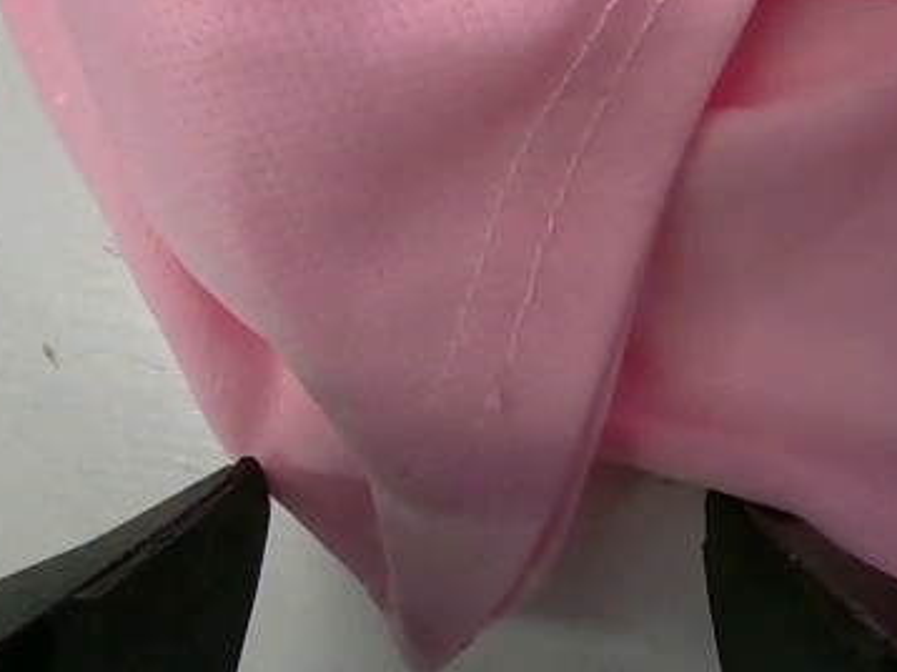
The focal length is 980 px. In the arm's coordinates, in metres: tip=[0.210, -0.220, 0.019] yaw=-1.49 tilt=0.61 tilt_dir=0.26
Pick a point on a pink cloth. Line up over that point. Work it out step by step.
Pink cloth: at (828, 146)
Going straight down, the gripper lands at: (481, 496)
Error right in the image ≈ 0.045 m
Error up in the image ≈ 0.054 m
Image right, in the arm's axes = (cos(yaw), sin(yaw)) = (cos(-1.49), sin(-1.49)) = (0.081, -0.997)
Image up, in the arm's axes = (-sin(yaw), cos(yaw)) = (0.997, 0.081)
Move = error right * image right + error up * image up = 0.045 * (0.081, -0.997) + 0.054 * (0.997, 0.081) = (0.057, -0.040) m
New position = tip + move = (0.210, -0.220) + (0.057, -0.040) = (0.267, -0.260) m
Length of the move = sqrt(0.057^2 + (-0.040)^2) = 0.070 m
Lined up before the move (within 0.02 m)? 0.070 >= 0.02, so no
